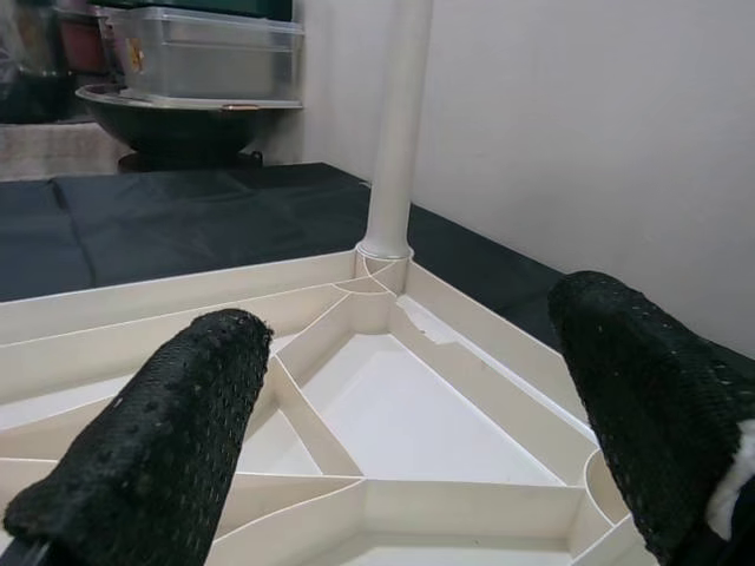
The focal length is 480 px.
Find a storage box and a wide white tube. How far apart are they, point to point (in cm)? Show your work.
Storage box: at (184, 53), depth ≈ 79.1 cm
Wide white tube: at (383, 242), depth ≈ 43.0 cm
Difference across the image ≈ 48.0 cm
Depth difference = 79.1 - 43.0 = 36.1 cm
Straight-line distance = sqrt(difference across the image^2 + depth difference^2) = sqrt(48.0^2 + 36.1^2) = 60.1 cm
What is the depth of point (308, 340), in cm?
33.0
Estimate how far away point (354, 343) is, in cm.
36.5
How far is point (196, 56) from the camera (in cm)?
80.2
